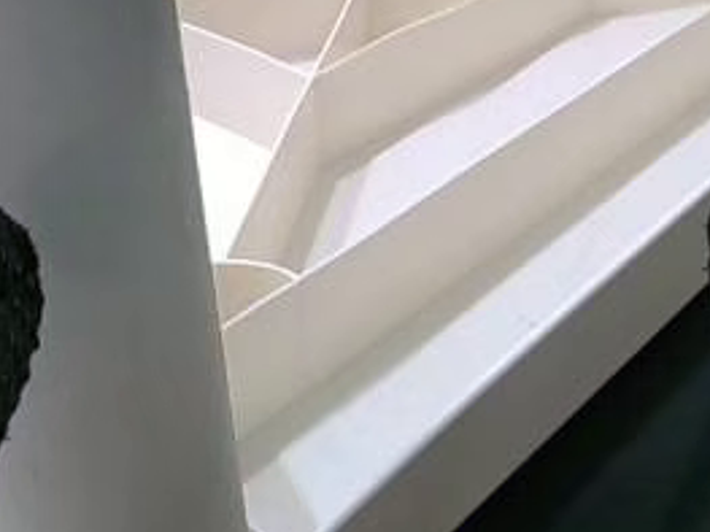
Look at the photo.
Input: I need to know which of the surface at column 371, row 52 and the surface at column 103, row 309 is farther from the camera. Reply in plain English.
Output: It's the surface at column 371, row 52.
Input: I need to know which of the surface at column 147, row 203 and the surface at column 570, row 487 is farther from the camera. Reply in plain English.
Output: It's the surface at column 570, row 487.
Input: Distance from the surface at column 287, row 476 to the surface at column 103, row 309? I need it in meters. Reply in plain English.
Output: Around 0.113 m.
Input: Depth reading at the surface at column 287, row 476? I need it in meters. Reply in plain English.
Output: That's 0.227 m.
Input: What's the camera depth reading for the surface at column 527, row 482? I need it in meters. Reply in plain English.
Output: It's roughly 0.227 m from the lens.
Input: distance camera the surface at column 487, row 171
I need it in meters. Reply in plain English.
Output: The depth is 0.257 m.
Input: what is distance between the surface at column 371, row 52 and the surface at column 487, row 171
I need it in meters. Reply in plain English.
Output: Roughly 0.066 m.
